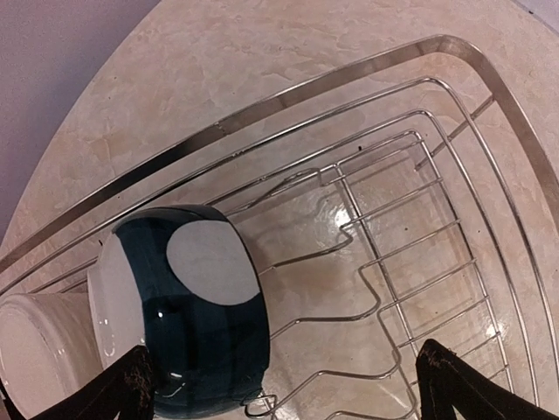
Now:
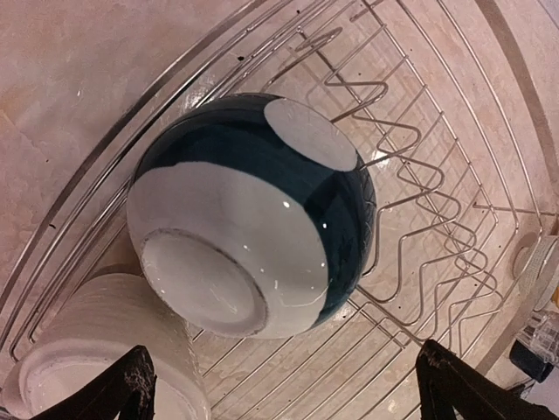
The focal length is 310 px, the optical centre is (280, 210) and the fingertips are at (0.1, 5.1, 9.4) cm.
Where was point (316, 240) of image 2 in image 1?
[143, 334]
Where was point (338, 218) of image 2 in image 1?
[171, 329]
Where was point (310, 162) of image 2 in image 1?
[171, 274]
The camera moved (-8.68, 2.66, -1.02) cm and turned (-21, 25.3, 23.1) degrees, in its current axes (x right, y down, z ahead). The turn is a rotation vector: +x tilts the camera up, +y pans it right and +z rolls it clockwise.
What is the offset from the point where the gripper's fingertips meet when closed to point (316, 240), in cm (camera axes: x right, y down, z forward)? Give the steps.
Same point in image 1: (143, 334)
Lens distortion: large, but it mostly cancels out here
Without the rotation = (143, 334) rotated by (21, -25.3, -23.1) degrees = (19, 314)
Shift in x = 19 - 316 = -297 px
Pixels from centre = 19 - 280 = -261 px
Depth = (focal length · move right - pixels from centre · move ahead) / shift = (310 · (-8.68) - (-261) · (-1.02)) / (-297) = (-2690.8 - 266.22) / (-297) = -2957.02 / (-297) = 10.0 cm
Right of the camera = (x - centre x) · depth / focal length = (316 - 280) · 10.0 / 310 = 1.2 cm
Down from the camera = (y - centre y) · depth / focal length = (240 - 210) · 10.0 / 310 = 1.0 cm
From the fingertips = (right, down, depth) - fingertips = (1.2, 1.0, 10.0) - (0.1, 5.1, 9.4) = (1.1, -4.1, 0.6) cm
Is that point where the fingertips would close? no
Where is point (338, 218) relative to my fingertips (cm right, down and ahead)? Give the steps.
Same point in image 1: (171, 329)
Lens distortion: large, but it mostly cancels out here
Without the rotation = (171, 329) rotated by (21, -25.3, -23.1) degrees = (51, 292)
Shift in x = 51 - 338 = -287 px
Pixels from centre = 51 - 280 = -229 px
Depth = (focal length · move right - pixels from centre · move ahead) / shift = (310 · (-8.68) - (-229) · (-1.02)) / (-287) = (-2690.8 - 233.58) / (-287) = -2924.38 / (-287) = 10.2 cm
Right of the camera = (x - centre x) · depth / focal length = (338 - 280) · 10.2 / 310 = 1.9 cm
Down from the camera = (y - centre y) · depth / focal length = (218 - 210) · 10.2 / 310 = 0.3 cm
From the fingertips = (right, down, depth) - fingertips = (1.9, 0.3, 10.2) - (0.1, 5.1, 9.4) = (1.8, -4.8, 0.8) cm
Is that point where the fingertips would close? no
